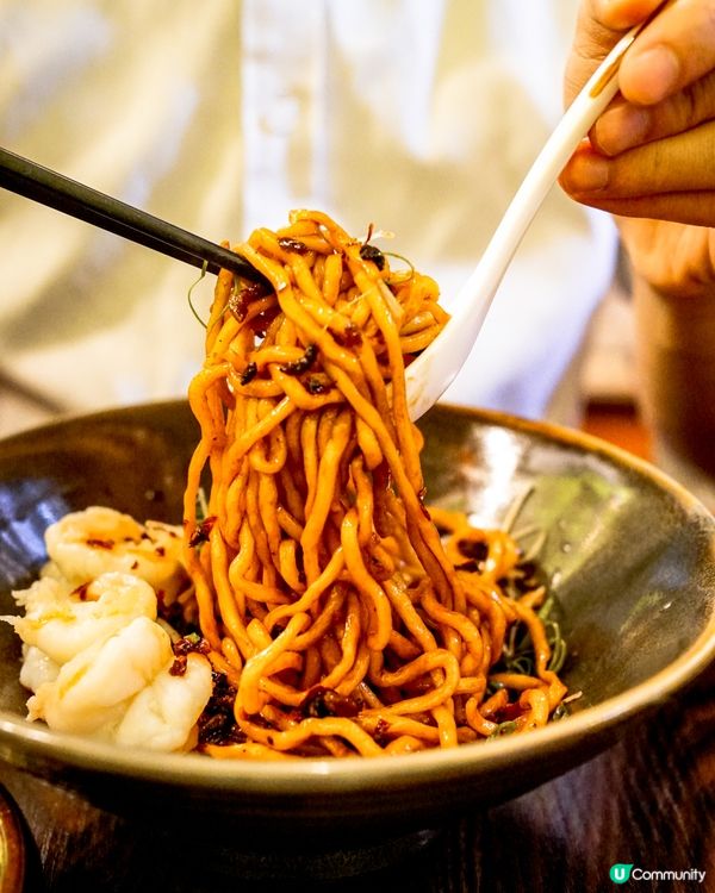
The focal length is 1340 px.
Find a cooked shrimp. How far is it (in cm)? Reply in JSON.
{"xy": [80, 612], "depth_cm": 38.8}
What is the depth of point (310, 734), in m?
0.373
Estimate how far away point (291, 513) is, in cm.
40.6
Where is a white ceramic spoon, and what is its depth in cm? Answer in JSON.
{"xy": [510, 236], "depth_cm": 41.1}
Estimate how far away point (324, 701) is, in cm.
38.5
